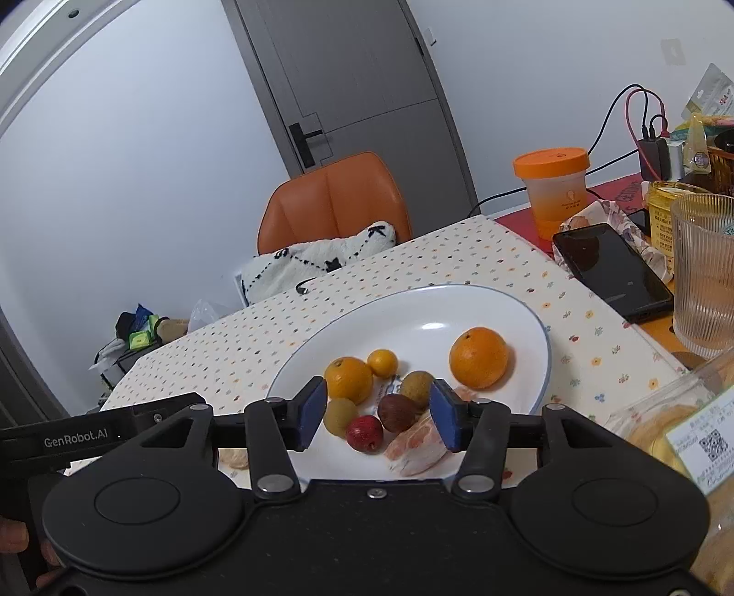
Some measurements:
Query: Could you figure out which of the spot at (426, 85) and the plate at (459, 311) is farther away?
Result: Probably the spot at (426, 85).
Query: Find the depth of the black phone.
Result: 26.1 cm.
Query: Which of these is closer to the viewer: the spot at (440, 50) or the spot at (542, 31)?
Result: The spot at (542, 31) is in front.
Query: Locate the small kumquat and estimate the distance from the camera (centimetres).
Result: (381, 363), 26.1 cm
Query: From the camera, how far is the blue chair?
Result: This image doesn't seem to have a blue chair in it.
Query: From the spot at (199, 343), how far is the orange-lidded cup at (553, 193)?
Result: They're about 56.5 cm apart.
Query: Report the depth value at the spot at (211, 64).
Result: Roughly 128.1 cm.
